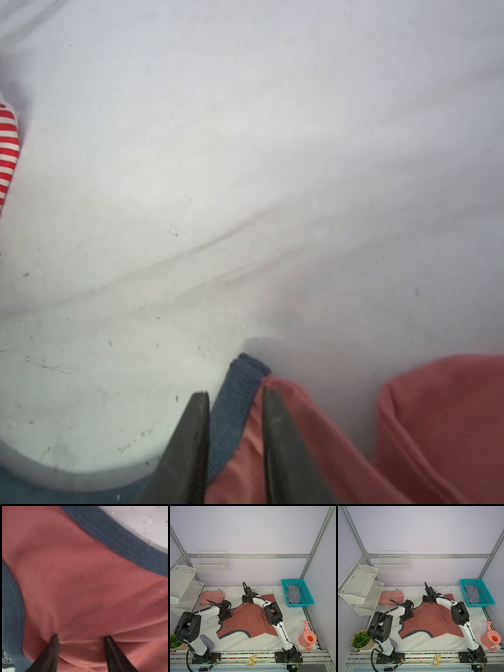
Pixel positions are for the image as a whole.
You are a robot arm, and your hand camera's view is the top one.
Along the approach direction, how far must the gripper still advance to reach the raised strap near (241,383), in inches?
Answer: 1.0 inches.
